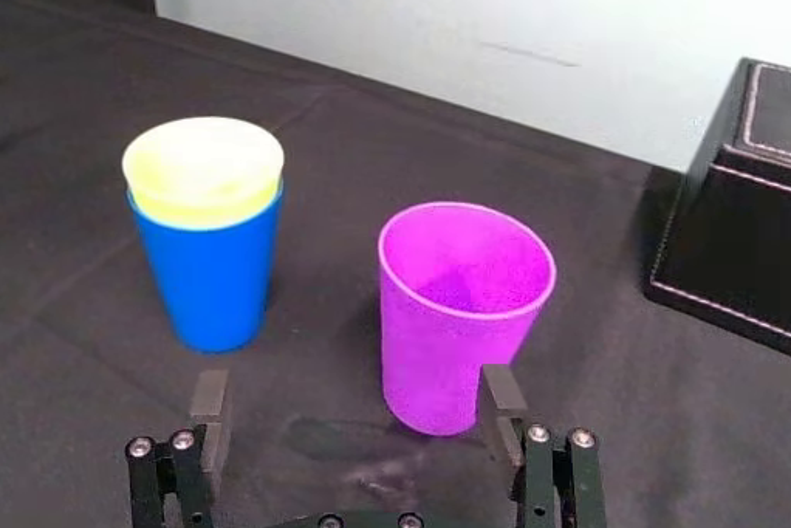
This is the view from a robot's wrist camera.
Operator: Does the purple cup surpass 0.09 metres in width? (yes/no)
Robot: No.
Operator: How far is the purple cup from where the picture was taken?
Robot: The depth is 0.261 metres.
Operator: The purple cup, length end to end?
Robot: Best guess, 0.089 metres.
